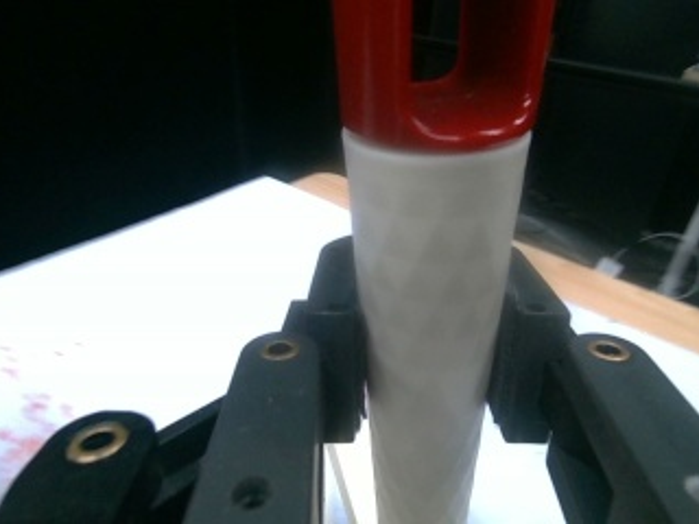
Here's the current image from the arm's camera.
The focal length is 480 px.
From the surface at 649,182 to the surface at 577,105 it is 387 mm.
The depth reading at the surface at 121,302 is 366 mm.
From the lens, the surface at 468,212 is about 62 mm away.
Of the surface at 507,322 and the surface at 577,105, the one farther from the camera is the surface at 577,105.
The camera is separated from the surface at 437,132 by 57 mm.
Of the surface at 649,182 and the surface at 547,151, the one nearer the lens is the surface at 649,182.
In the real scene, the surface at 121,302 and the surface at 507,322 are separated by 349 mm, point to point.
